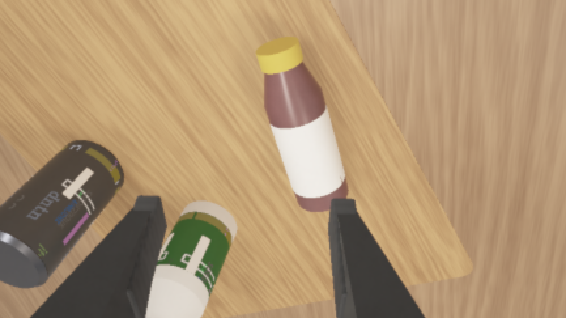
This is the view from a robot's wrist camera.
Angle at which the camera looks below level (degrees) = 50
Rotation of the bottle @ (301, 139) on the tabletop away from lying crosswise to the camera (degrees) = 74
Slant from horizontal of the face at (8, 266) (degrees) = 0
